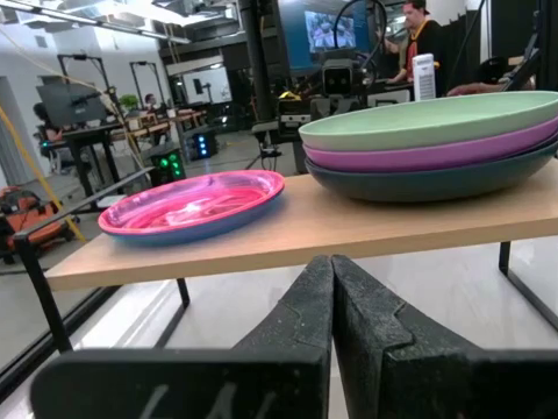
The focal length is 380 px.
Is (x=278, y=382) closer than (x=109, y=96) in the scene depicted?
Yes

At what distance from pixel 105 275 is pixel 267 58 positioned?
0.95 meters

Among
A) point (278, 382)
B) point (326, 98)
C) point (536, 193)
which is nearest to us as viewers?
point (278, 382)

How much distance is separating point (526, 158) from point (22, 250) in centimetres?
34.1

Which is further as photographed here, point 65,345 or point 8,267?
point 8,267

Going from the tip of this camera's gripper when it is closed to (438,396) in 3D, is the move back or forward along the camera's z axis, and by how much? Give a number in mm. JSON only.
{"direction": "back", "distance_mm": 67}

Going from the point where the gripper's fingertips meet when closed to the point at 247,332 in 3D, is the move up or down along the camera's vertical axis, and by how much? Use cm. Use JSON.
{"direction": "down", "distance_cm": 11.5}

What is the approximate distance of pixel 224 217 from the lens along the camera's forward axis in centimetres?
27.8

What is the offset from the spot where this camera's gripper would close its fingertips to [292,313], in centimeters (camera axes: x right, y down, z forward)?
(-1.3, -0.1, -3.8)

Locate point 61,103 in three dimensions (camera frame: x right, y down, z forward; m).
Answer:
(-2.123, -1.038, 3.761)

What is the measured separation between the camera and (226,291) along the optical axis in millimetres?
515

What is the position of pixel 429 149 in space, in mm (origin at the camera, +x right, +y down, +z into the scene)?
(93, -37, 228)

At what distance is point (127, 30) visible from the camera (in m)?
4.61

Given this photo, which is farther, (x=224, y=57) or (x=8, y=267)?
(x=224, y=57)

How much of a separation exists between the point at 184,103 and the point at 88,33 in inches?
61.95

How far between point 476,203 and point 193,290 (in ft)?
1.30

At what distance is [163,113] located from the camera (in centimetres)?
436.2

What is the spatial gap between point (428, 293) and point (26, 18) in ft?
18.41

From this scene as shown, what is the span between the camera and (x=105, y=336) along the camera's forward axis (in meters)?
0.46

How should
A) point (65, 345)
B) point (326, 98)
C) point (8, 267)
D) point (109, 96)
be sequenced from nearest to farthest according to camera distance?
1. point (65, 345)
2. point (326, 98)
3. point (8, 267)
4. point (109, 96)

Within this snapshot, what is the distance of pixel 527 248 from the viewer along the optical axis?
472mm

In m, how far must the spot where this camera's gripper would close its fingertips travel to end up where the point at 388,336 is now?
0.05

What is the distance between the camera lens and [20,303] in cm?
253.4

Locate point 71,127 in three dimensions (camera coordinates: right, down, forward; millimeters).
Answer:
(-2064, -817, 3838)

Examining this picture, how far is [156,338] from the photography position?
0.44 m

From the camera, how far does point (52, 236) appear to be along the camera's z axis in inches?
139.77

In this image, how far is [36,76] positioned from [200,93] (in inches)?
80.95
